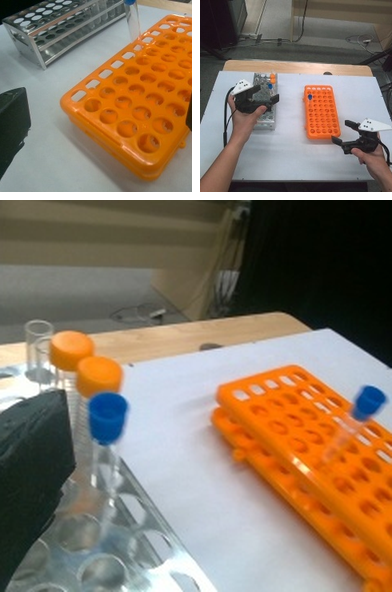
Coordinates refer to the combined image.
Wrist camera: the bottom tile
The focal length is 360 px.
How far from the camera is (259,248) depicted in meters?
1.382

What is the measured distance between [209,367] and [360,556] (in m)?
0.261

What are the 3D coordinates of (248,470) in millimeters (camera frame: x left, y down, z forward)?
(-47, 66, 314)

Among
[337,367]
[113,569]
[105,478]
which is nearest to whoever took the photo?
[113,569]

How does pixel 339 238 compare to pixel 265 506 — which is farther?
pixel 339 238

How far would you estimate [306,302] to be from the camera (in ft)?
4.570

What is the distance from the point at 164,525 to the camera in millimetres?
173

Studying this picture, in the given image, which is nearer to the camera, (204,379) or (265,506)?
(265,506)

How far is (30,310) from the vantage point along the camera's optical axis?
1.766m

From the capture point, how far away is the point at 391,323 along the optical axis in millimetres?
1120

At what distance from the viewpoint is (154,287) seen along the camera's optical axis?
2311 millimetres

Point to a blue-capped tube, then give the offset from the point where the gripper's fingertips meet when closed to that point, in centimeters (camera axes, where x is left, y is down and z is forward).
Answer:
(107,437), offset (5.1, 1.5, 3.7)

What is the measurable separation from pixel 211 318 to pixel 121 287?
2.051 ft

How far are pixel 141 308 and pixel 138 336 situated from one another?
5.312 feet

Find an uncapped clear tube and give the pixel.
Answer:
[38, 339]

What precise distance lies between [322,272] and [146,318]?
0.988 meters

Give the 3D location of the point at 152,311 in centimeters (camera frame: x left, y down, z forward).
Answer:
(24.5, -48.1, 203.5)

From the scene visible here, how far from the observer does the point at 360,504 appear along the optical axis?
247mm

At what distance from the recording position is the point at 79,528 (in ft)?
0.526
